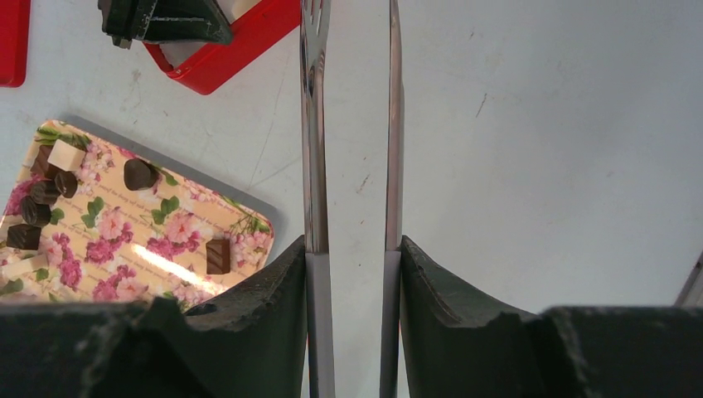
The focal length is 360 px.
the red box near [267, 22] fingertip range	28.3 centimeters
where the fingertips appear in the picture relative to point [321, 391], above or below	above
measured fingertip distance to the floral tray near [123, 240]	35.4 centimeters
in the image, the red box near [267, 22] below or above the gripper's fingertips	above
